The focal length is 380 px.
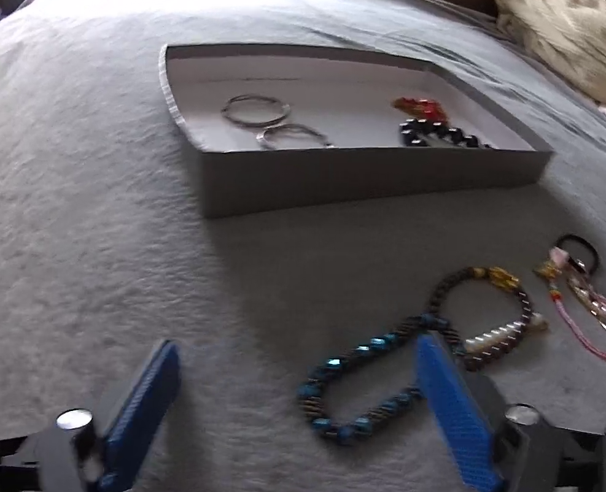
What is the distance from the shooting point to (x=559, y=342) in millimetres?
157

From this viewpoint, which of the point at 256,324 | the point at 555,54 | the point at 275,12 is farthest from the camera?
the point at 555,54

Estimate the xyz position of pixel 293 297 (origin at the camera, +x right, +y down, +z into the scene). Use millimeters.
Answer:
(-4, 21, 153)

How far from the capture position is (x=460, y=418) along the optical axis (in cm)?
7.7

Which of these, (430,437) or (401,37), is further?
(401,37)

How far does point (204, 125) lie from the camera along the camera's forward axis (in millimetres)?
243

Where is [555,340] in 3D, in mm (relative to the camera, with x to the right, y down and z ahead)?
(129, 48, 158)

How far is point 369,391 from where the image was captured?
0.412 feet

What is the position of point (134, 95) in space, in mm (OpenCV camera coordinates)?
(-137, -122, 267)

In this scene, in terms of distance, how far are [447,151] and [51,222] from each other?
21.7 centimetres

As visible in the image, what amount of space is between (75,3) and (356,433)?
2.708 ft

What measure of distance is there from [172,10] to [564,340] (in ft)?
2.147

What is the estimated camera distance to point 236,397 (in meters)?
0.115

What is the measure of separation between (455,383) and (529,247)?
0.571 feet

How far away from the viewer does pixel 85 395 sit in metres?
0.102

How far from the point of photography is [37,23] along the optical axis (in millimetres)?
426

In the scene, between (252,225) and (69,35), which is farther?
(69,35)

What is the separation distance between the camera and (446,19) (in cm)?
93.5

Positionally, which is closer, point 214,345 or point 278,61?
point 214,345

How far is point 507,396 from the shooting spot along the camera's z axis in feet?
0.422

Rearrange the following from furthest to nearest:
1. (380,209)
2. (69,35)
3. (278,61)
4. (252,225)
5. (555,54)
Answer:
(555,54) → (69,35) → (278,61) → (380,209) → (252,225)

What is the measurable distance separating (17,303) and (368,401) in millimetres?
141

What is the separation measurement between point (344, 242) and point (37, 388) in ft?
0.485
